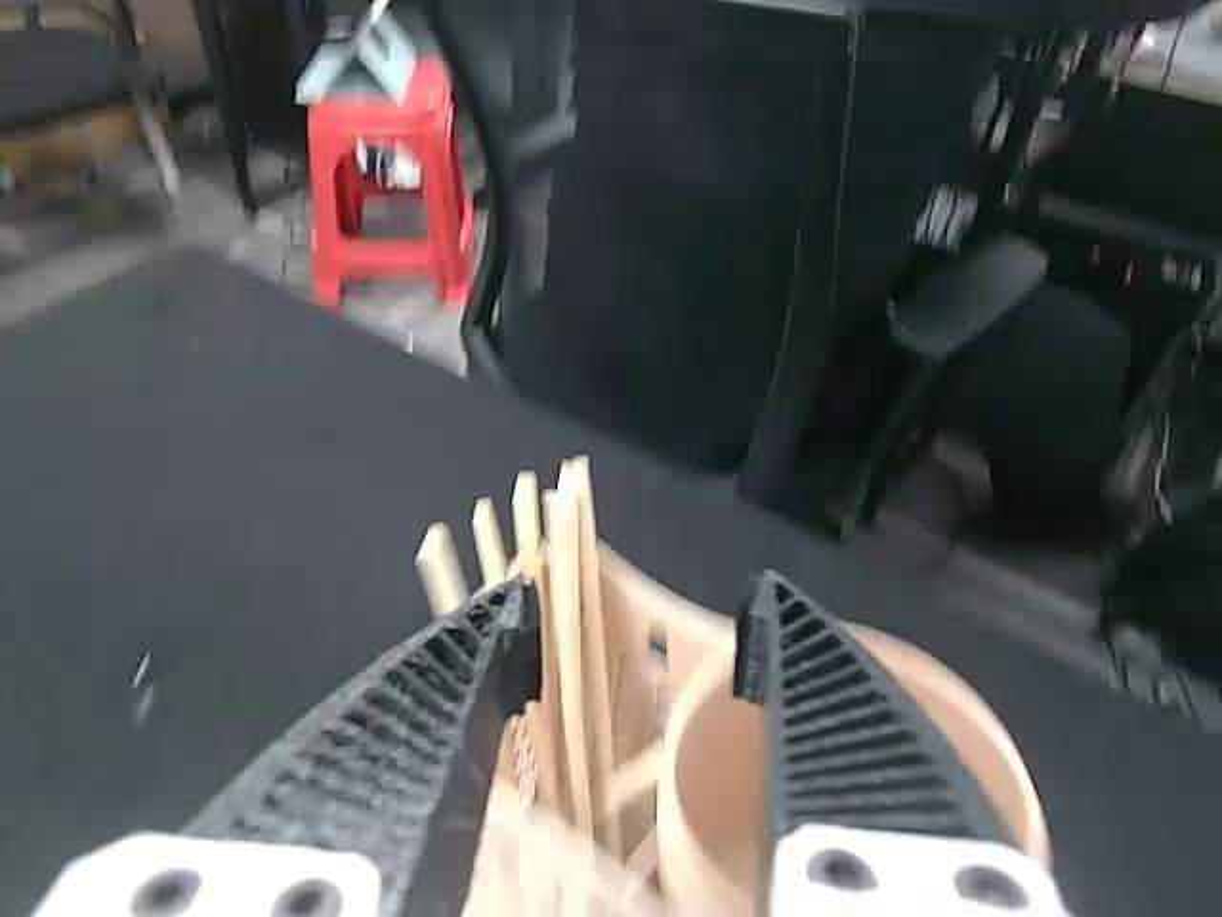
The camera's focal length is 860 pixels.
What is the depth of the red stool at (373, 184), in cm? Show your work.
Real span: about 20.9 cm
Endpoints: (314, 187), (463, 181)
Span in pixels = sqrt((463 - 314)^2 + (187 - 181)^2) = 149 px
Distance = focal length * real span / span in pixels = 860 * 20.9 / 149 = 120.6 cm
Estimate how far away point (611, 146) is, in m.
0.681
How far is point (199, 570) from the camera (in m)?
0.420
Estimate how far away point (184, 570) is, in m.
0.420
